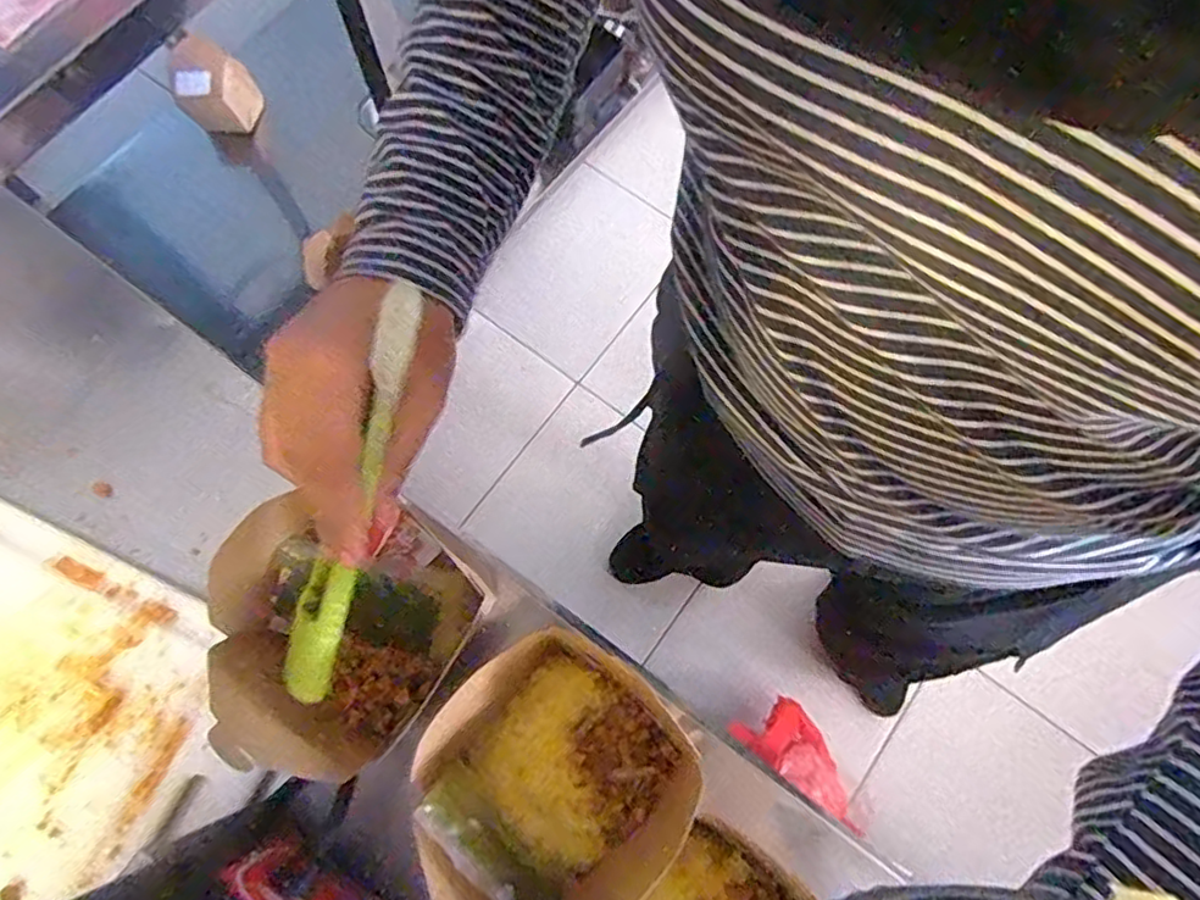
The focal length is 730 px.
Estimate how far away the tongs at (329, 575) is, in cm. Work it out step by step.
Opposite edges: (406, 282), (299, 700)
True size ≈ 18.8 cm
Size in pixels = √((406 - 299)² + (700 - 282)²) = 431 px
Distance from the camera = focal length × true size / size in pixels = 730 × 18.8 / 431 = 31.8 cm
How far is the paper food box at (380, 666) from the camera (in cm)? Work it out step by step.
Opposite edges: (296, 492), (296, 777)
True size ≈ 14.8 cm
Size in pixels = 777 - 492 = 285 px
Distance from the camera = focal length × true size / size in pixels = 730 × 14.8 / 285 = 37.9 cm
